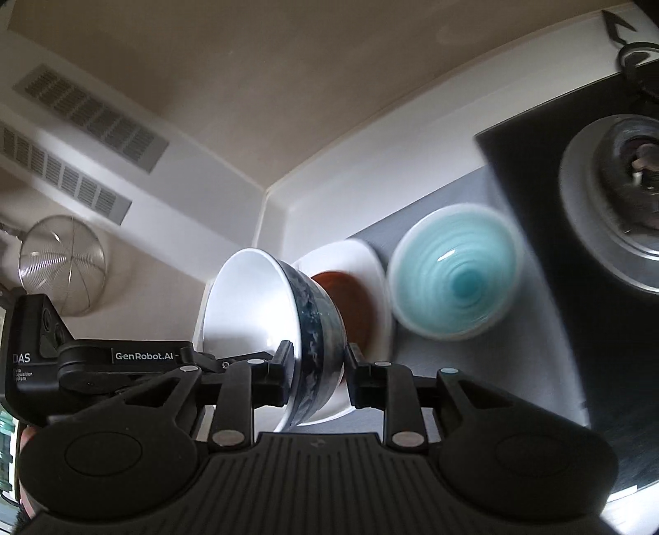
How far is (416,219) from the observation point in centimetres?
33.8

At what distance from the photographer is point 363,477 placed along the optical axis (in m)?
0.04

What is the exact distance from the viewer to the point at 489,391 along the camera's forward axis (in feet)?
0.23

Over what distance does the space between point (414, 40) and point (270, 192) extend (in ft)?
1.21

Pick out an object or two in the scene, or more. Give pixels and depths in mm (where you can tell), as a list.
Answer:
- wire strainer (61, 262)
- black cooktop (555, 289): 199 mm
- burner (618, 198)
- teal bowl (452, 276): 275 mm

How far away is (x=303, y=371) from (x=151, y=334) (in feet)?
1.47

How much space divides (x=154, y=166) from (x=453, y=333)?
45.4 cm

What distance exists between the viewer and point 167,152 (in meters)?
0.42

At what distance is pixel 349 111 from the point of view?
1.362ft

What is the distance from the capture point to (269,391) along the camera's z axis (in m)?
0.10

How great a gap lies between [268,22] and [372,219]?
1.003 feet

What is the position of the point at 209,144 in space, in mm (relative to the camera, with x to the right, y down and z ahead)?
(-189, -222, 475)

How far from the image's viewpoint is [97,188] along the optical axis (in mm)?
366

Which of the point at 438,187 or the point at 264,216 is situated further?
the point at 264,216

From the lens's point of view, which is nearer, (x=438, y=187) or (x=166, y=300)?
(x=438, y=187)

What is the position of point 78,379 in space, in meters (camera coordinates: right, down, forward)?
(-0.159, 0.070, 0.147)

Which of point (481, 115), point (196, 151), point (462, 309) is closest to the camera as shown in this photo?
point (462, 309)

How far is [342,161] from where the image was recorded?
18.94 inches
